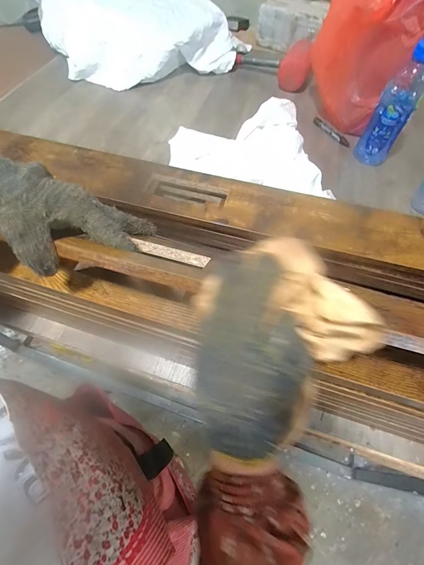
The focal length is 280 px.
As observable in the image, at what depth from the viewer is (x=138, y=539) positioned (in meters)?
0.197

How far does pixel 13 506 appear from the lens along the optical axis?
0.169m

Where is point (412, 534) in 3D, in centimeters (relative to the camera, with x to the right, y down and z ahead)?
(68.9, 86.8, 97.2)

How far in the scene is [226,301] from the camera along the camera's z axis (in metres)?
0.215

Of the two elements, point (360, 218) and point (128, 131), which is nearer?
point (360, 218)

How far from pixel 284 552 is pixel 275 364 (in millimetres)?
126

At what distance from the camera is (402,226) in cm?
41.6

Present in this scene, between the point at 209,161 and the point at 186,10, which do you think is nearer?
the point at 209,161

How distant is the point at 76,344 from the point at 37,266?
0.208 metres

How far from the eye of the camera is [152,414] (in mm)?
1152

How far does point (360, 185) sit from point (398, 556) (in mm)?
1222

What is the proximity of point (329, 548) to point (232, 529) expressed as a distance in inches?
44.80

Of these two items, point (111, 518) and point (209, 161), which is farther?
point (209, 161)

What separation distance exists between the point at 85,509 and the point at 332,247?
0.382 m

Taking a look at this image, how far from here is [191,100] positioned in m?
0.745

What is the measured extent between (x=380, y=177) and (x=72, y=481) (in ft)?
2.369

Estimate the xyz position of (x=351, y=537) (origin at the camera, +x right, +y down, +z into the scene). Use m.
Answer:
(0.485, 0.888, 0.983)

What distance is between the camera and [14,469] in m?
0.183

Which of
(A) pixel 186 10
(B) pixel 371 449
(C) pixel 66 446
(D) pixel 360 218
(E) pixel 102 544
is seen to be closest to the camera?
(E) pixel 102 544

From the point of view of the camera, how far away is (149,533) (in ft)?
0.686

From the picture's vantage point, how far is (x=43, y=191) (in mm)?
241

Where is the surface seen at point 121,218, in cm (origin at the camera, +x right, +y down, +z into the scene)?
(-9.6, -6.8, 30.0)

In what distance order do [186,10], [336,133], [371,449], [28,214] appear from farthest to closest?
[186,10]
[336,133]
[371,449]
[28,214]
